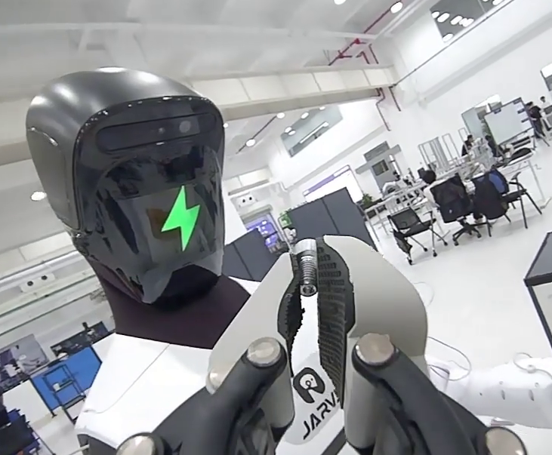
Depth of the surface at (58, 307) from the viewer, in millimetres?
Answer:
roughly 5255 millimetres
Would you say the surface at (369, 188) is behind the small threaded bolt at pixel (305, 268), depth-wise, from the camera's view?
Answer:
yes
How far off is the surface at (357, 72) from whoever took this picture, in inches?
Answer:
roughly 244.9 inches
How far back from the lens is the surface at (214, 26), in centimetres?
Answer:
roughly 490.8 centimetres
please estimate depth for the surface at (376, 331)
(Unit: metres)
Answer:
roughly 0.091 metres
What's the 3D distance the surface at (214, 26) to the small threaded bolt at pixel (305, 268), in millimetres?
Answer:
roughly 5472 millimetres
